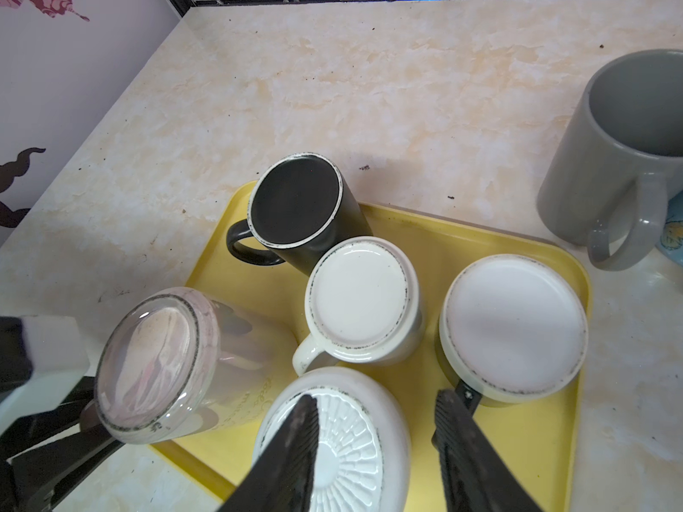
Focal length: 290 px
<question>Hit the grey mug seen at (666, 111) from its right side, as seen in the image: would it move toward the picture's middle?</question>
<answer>Yes</answer>
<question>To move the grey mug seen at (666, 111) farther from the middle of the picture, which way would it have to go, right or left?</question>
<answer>Right</answer>
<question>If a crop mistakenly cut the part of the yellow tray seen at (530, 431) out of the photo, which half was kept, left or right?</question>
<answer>Left</answer>
